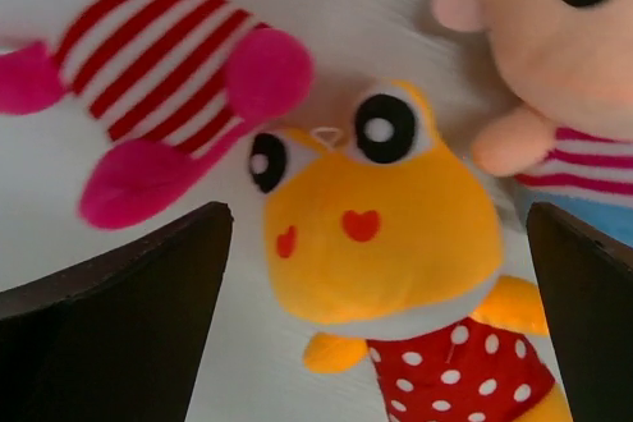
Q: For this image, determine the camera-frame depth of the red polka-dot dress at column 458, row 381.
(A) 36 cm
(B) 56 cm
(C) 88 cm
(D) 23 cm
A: D
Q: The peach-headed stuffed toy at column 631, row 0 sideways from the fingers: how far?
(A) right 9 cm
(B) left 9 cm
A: A
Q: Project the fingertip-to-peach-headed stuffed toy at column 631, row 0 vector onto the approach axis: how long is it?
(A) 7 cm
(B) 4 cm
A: A
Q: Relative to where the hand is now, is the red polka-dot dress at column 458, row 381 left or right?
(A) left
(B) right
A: B
